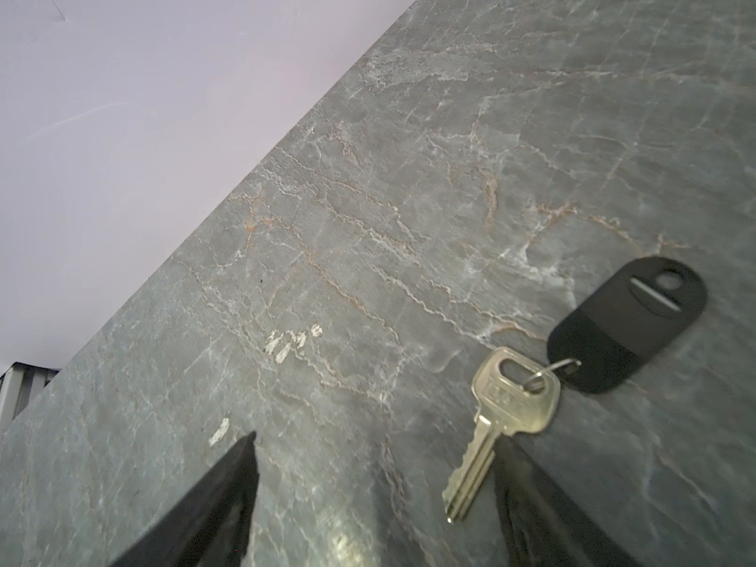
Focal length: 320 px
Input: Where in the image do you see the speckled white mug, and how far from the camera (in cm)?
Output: not in the image
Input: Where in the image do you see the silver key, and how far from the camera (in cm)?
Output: column 512, row 397, 10.4 centimeters
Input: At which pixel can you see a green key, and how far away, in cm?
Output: green key not visible
